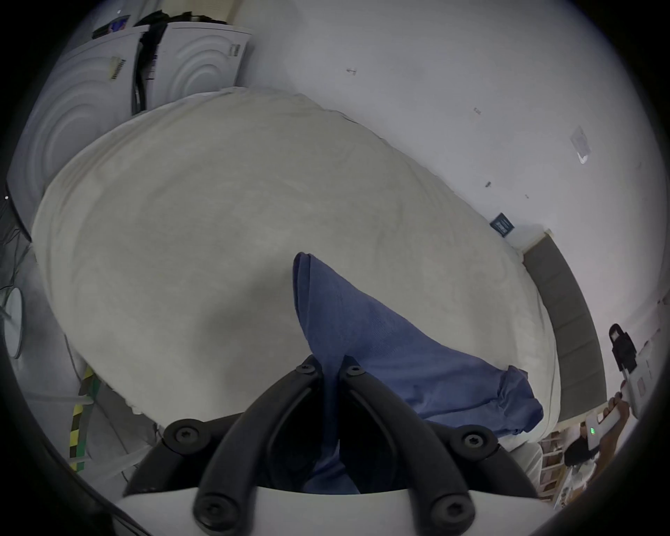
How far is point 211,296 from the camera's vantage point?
0.679 ft

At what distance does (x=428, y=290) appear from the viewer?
385 mm

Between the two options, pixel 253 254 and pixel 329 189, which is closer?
pixel 253 254

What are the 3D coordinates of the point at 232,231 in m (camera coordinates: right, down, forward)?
(-0.150, -0.054, 0.262)

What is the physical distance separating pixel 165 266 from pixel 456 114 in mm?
1259

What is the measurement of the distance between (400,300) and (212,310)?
292mm

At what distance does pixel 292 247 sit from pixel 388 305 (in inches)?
7.10

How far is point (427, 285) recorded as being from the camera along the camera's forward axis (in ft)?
1.283

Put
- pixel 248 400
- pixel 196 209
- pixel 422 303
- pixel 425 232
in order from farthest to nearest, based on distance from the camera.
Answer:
pixel 425 232 → pixel 422 303 → pixel 196 209 → pixel 248 400

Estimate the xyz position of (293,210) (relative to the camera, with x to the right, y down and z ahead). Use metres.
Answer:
(-0.074, -0.104, 0.338)

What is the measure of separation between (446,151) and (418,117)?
0.244m

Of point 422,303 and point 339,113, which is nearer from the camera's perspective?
point 422,303

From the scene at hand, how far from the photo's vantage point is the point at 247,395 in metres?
0.171

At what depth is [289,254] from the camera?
28.6cm

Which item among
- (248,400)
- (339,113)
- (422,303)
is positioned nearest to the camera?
(248,400)

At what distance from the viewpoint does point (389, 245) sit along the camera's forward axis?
40.3 cm

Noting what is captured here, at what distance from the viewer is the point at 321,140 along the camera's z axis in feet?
1.864

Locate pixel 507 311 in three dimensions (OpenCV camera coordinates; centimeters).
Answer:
(63.1, 15.8, 53.8)

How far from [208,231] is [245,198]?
96 mm

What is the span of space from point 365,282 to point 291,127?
1.935ft

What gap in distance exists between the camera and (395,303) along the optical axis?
0.326m

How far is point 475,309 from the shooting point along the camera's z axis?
0.437 metres

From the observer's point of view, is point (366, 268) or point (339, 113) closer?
point (366, 268)
